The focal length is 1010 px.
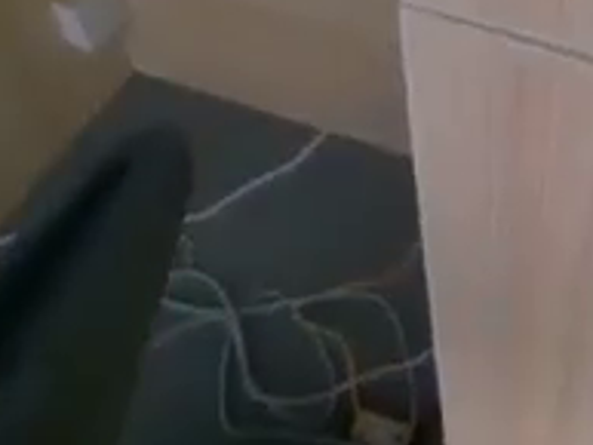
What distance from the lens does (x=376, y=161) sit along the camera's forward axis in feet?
4.343

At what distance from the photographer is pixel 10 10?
1.328 meters

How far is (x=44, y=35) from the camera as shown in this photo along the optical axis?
1.389 metres

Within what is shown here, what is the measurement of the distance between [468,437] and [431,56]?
1.626ft

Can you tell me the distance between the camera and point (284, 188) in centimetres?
134.1

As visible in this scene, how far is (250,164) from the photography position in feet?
4.505

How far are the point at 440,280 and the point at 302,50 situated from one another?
31.88 inches

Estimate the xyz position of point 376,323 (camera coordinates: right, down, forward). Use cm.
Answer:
(10.0, 12.4, 122.2)

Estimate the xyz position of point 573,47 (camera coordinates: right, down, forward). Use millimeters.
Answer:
(103, -65, 361)

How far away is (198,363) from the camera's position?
4.154 ft

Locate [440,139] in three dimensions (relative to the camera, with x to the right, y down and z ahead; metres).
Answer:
(0.067, -0.038, 0.462)

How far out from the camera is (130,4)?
149.4cm

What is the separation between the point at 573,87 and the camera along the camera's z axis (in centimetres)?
37.9

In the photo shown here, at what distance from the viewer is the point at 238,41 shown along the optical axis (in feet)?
4.642
